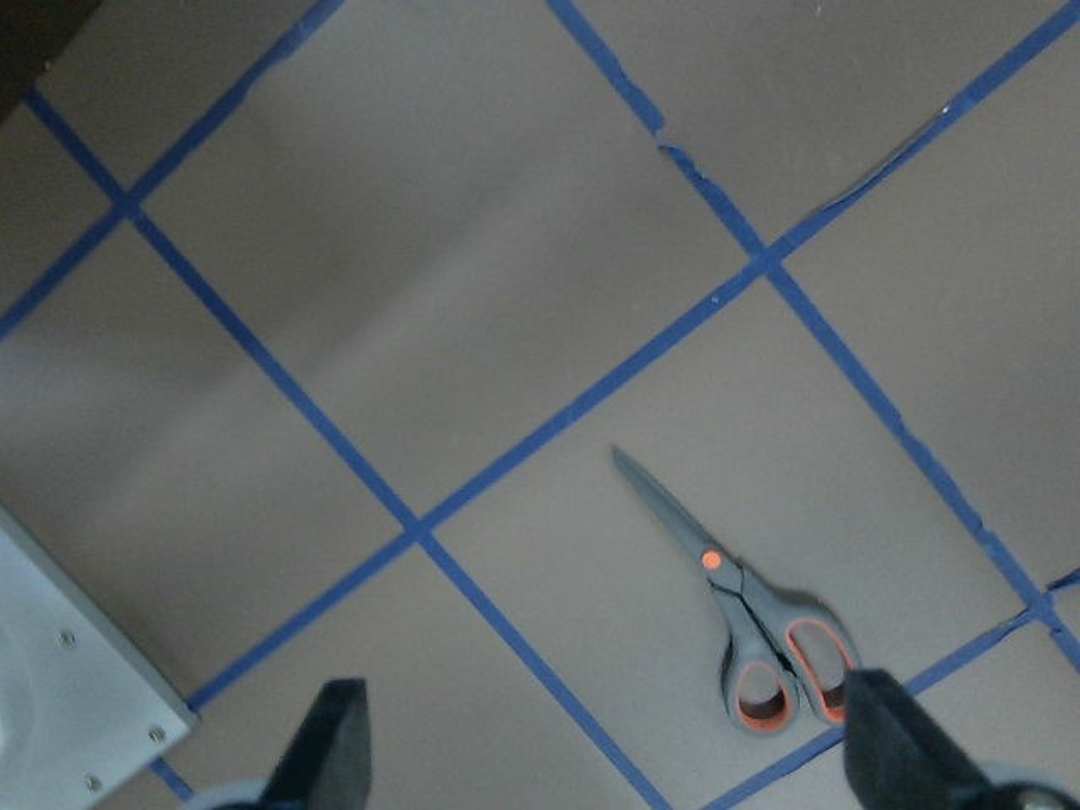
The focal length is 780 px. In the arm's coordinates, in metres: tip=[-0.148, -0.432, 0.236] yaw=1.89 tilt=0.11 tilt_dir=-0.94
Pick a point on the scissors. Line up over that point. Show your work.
Scissors: at (788, 642)
Spot straight below the gripper: (620, 454)
Gap right in the image: about 0.085 m
Gap up in the image: about -0.100 m
Image right, in the arm's axes = (cos(yaw), sin(yaw)) = (cos(1.89), sin(1.89)) = (-0.314, 0.949)
Image up, in the arm's axes = (-sin(yaw), cos(yaw)) = (-0.949, -0.314)
Move = gap right * image right + gap up * image up = 0.085 * (-0.314, 0.949) + (-0.100) * (-0.949, -0.314) = (0.068, 0.112) m
New position = tip + move = (-0.148, -0.432) + (0.068, 0.112) = (-0.080, -0.320) m
Distance to move = sqrt(0.068^2 + 0.112^2) = 0.131 m
Lined up to begin with (within 0.02 m)? 0.131 >= 0.02, so no
